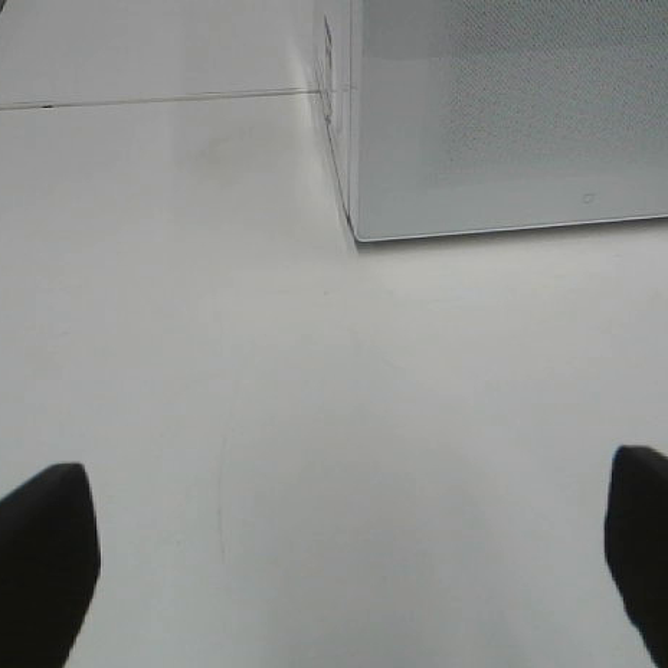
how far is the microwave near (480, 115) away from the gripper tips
15.3 inches
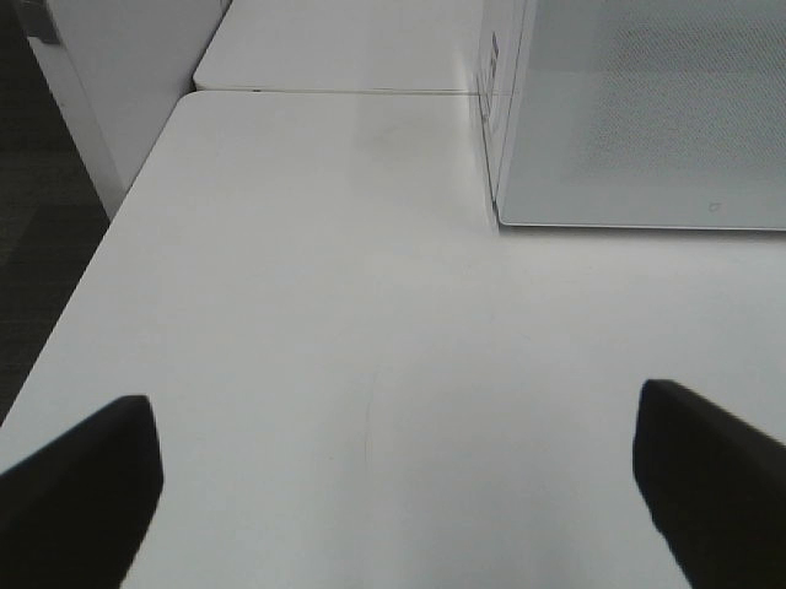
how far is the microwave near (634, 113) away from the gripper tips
15.6 inches
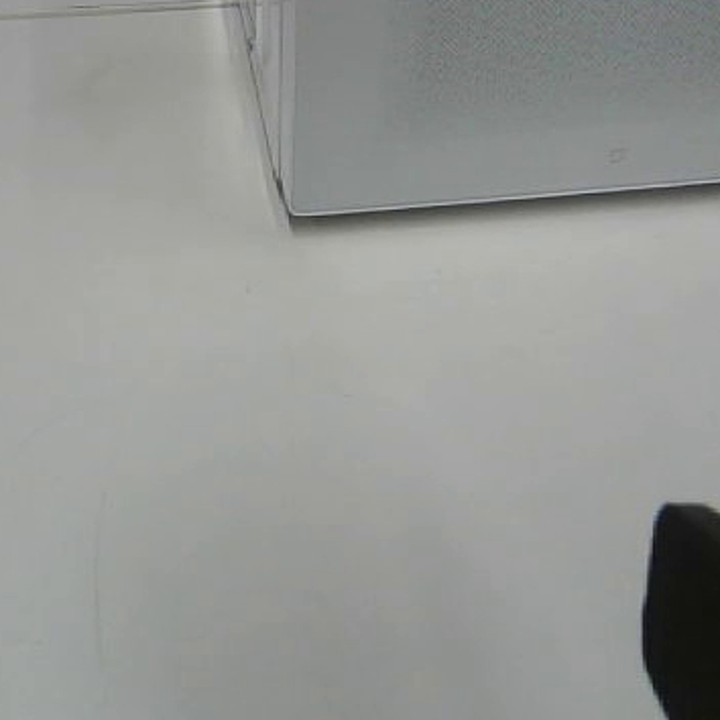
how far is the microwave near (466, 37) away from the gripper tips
15.2 inches
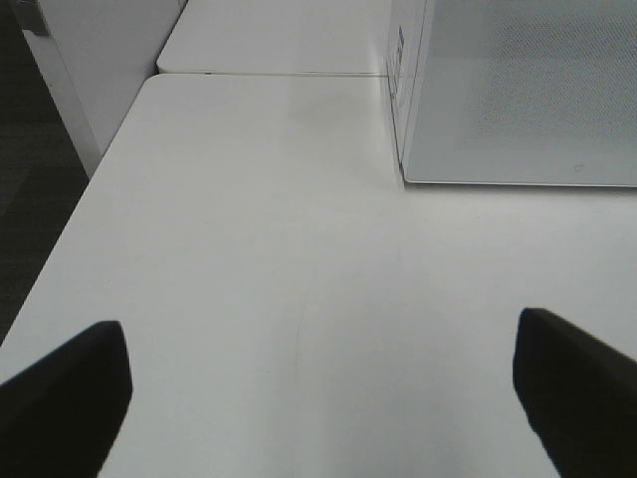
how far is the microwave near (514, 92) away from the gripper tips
15.6 inches
